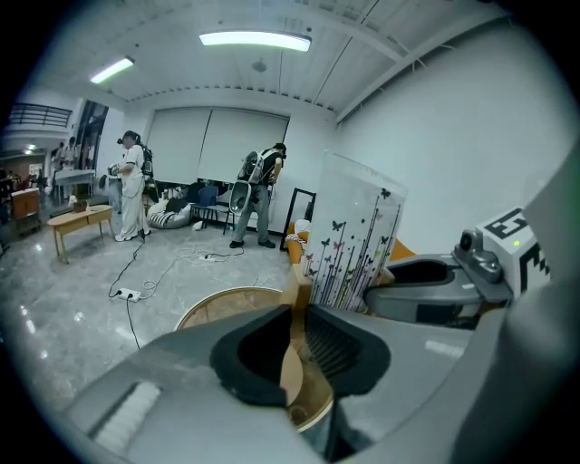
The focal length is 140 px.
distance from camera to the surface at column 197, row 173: 236.8 cm
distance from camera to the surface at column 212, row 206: 224.0 cm
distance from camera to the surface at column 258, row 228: 209.4 cm
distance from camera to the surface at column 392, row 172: 103.4 cm
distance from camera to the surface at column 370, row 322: 7.1 cm
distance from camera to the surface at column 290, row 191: 250.3 cm
